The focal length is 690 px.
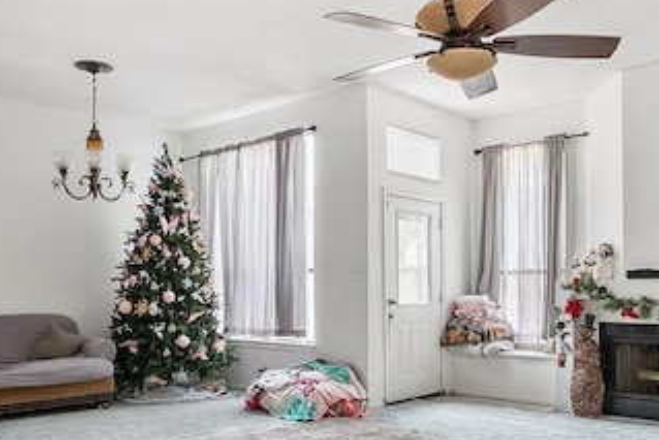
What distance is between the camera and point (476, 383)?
6948mm

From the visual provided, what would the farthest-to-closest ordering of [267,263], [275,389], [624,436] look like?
[267,263], [275,389], [624,436]

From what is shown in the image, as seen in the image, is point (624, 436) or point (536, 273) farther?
point (536, 273)

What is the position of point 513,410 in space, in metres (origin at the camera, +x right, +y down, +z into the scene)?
(1.68, 1.74, 6.18)

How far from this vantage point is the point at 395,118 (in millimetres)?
6751

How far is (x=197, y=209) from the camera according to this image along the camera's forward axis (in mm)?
8162

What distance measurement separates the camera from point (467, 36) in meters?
3.19

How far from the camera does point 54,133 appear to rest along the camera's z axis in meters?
7.36

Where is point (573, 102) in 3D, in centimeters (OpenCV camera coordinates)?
(246, -118, 692)

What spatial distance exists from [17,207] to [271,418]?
11.2 feet

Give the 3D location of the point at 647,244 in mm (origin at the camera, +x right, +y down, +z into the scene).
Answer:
(2700, 215, 5766)

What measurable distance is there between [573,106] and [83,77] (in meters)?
4.71

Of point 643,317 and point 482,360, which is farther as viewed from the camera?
point 482,360

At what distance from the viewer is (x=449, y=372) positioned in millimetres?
7161

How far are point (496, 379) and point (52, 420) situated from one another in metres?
4.11

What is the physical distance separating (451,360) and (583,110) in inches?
113

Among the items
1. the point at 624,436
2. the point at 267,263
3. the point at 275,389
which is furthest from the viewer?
the point at 267,263

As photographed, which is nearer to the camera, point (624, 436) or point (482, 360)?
point (624, 436)

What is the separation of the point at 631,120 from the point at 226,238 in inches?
172

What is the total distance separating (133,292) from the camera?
695cm

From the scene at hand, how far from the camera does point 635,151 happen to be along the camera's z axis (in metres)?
5.84

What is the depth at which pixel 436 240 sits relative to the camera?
23.5ft

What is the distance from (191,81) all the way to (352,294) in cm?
246
